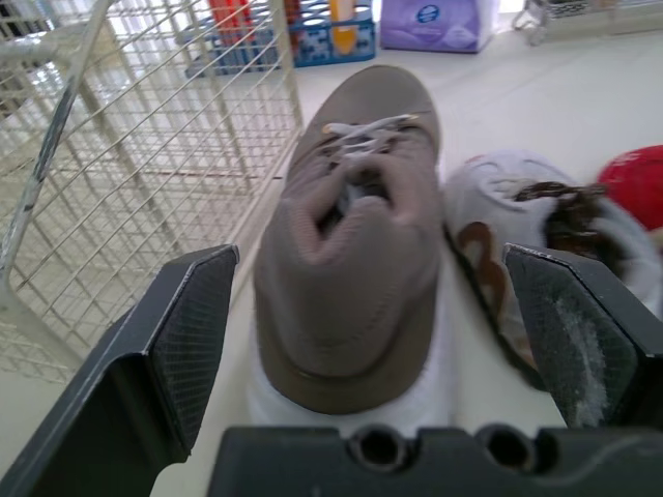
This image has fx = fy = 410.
**What's the additional depth of pixel (516,41) compared with pixel (202,273)? In cm, please.**
41.3

**How much distance separates the camera from pixel (214,287)? In cm, please.**
8.8

**Tell me whether pixel (574,299) is closer to the camera than pixel (520,177).**
yes

**What is the distance between the camera and pixel (212,333)? In cm, please.**
8.5

**From where this photo was taken, how far away is pixel (232,259)? In cm, please.**
10.2

**Distance of pixel (516,41) relative to pixel (574,299)? In cm, please.**
52.9

